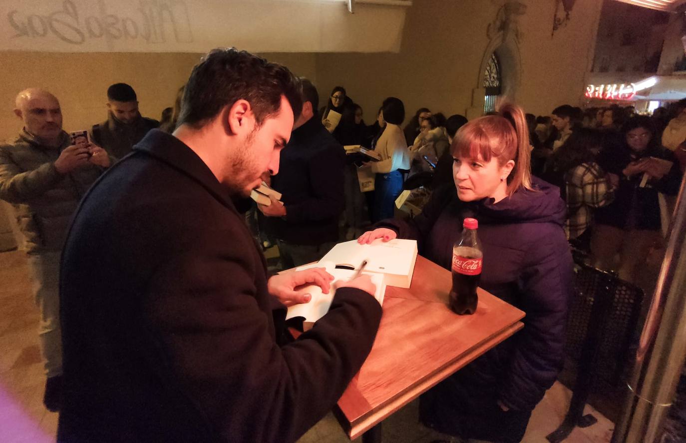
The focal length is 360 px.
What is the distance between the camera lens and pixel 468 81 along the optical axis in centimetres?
561

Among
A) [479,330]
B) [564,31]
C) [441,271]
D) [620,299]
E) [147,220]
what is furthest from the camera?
[564,31]

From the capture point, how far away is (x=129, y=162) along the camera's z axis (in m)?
0.74

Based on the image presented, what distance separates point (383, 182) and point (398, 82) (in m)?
2.88

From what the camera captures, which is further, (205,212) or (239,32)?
(239,32)

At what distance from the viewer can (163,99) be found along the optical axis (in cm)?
539

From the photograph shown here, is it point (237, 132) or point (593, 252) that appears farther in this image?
point (593, 252)

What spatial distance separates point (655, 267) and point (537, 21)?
491 cm

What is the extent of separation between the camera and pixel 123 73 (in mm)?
5055

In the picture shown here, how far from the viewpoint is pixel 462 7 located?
17.7ft

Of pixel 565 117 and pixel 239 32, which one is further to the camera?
pixel 565 117

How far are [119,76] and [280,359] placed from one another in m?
5.72

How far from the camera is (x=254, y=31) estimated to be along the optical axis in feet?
5.25

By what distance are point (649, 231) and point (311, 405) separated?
9.77 feet

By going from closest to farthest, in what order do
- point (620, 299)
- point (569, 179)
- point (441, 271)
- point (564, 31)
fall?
point (441, 271)
point (620, 299)
point (569, 179)
point (564, 31)

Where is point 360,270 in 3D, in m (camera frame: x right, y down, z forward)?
(0.06, 0.17, 1.26)

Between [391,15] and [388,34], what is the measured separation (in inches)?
3.6

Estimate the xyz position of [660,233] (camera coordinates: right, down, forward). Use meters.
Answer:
(2.26, 0.09, 2.59)

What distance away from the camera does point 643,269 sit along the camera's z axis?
8.98ft

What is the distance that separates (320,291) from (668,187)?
104 inches

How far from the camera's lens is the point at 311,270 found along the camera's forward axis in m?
1.18

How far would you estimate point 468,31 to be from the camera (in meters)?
5.48

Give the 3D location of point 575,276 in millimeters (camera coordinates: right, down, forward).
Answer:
(1320, 311, 2059)
